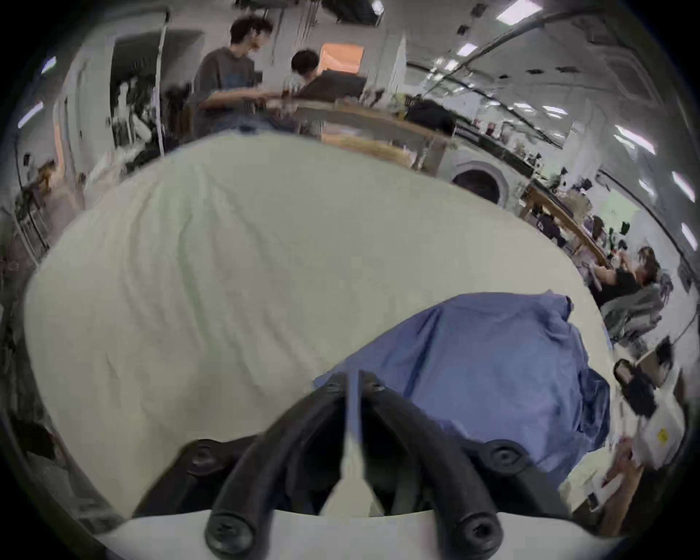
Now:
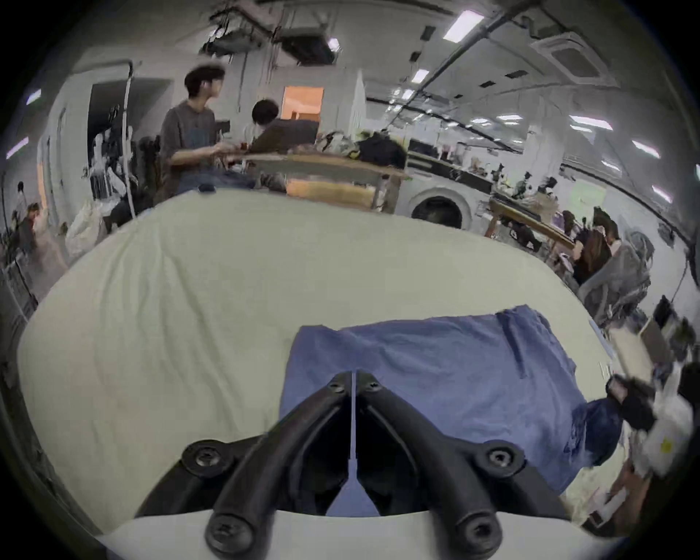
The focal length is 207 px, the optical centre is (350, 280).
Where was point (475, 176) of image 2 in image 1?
[518, 158]
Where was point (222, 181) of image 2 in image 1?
[259, 124]
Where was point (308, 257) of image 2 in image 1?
[365, 201]
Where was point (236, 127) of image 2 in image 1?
[268, 78]
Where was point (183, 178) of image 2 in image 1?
[217, 121]
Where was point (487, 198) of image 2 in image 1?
[526, 182]
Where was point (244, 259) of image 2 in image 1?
[300, 194]
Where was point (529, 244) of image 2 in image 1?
[554, 239]
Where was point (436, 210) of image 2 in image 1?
[474, 183]
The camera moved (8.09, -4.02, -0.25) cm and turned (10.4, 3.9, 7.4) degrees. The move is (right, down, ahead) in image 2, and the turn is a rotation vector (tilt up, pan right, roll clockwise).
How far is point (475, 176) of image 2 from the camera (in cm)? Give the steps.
Same point in image 1: (518, 158)
Lens distortion: too large to triangulate
Depth: about 98.9 cm
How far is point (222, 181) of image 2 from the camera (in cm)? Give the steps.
Same point in image 1: (259, 124)
Lens distortion: too large to triangulate
Depth: about 89.5 cm
